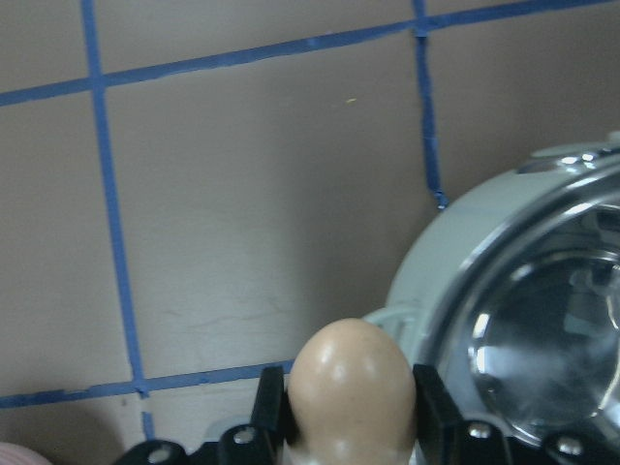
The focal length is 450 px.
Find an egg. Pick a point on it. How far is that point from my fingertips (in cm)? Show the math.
Where the fingertips would meet: at (347, 394), depth: about 16.0 cm
Egg: at (352, 384), depth: about 13.5 cm
Ahead = object depth - fingertip depth = 13.5 - 16.0 = -2.5 cm
Right of the fingertips: about 0.0 cm
Down from the fingertips: about -1.2 cm
Straight-line distance = sqrt(ahead^2 + right^2 + down^2) = sqrt((-2.5)^2 + 0.0^2 + (-1.2)^2) = 2.8 cm
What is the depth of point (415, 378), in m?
0.151
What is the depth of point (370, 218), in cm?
32.5
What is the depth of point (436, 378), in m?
0.145
